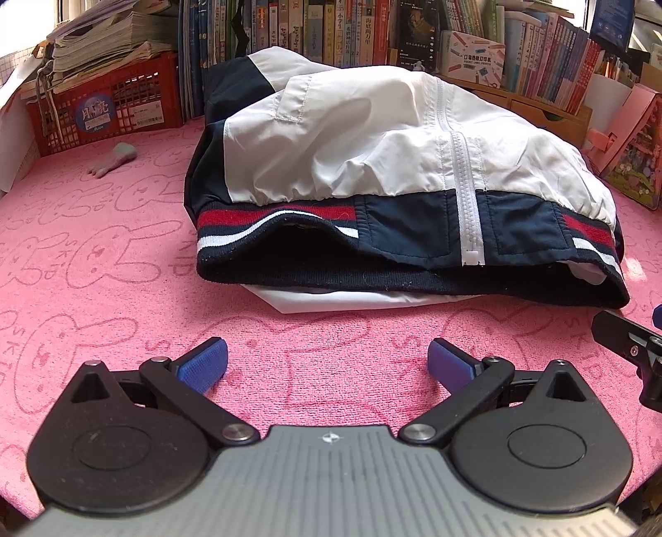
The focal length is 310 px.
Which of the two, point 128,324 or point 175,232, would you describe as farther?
point 175,232

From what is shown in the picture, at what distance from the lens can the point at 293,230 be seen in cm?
17.8

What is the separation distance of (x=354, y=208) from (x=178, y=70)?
428 mm

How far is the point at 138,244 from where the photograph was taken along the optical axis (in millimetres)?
205

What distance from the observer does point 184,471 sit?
4.4 cm

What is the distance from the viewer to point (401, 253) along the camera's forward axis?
0.176 meters

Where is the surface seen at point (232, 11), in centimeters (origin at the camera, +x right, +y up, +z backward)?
(-15.4, 40.5, -34.2)

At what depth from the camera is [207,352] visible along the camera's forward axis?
4.56 inches

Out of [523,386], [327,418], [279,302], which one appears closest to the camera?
[523,386]

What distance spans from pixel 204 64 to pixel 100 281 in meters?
0.394

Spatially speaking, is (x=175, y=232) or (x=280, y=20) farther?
(x=280, y=20)

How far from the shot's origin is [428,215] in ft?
0.583

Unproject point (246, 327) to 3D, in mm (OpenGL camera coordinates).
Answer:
(-45, -31, -158)

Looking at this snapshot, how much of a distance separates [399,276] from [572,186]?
0.150 meters

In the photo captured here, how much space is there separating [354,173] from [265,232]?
7.1cm

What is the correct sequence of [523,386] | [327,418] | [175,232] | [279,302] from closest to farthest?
1. [523,386]
2. [327,418]
3. [279,302]
4. [175,232]

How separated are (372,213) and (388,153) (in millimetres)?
43

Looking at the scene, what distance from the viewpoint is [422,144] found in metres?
0.186

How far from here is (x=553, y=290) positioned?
0.574ft

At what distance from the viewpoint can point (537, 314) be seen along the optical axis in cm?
16.9

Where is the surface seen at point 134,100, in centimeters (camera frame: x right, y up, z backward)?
(-33.1, 28.2, -38.6)

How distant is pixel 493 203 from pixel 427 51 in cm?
42.1

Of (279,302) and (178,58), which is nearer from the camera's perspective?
(279,302)
